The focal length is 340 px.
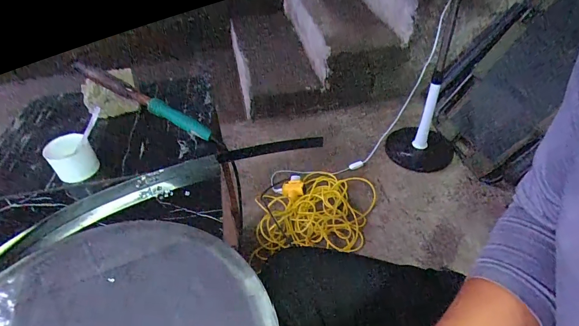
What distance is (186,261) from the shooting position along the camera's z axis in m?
0.455

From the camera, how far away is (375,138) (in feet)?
5.363

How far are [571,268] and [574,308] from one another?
0.098ft

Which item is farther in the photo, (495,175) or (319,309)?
(495,175)

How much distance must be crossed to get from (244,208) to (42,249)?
79.7 centimetres

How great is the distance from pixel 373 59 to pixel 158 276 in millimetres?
1591

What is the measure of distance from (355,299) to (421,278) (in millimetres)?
99

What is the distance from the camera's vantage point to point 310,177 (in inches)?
52.54

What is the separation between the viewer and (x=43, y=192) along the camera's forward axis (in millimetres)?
546

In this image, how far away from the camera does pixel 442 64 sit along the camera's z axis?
4.581 feet

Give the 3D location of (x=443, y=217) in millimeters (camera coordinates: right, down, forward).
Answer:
(554, 195, 1235)

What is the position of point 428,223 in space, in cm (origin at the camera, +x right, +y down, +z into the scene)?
(49.2, 21.5, 122.2)

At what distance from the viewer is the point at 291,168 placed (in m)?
1.438

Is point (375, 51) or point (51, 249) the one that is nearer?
point (51, 249)

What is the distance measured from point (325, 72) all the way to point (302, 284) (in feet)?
5.080

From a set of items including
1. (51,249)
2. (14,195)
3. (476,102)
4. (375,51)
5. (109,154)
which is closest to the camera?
(51,249)

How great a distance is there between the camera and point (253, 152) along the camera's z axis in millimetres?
590

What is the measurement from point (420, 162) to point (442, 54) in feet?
1.444

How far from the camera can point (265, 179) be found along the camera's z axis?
145.6 cm

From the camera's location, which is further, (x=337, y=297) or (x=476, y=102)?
(x=476, y=102)

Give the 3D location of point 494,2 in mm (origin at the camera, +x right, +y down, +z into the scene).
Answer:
(948, -741, 1591)

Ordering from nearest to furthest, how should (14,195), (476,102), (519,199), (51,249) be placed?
(519,199) < (51,249) < (14,195) < (476,102)

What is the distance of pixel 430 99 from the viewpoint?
1.508m
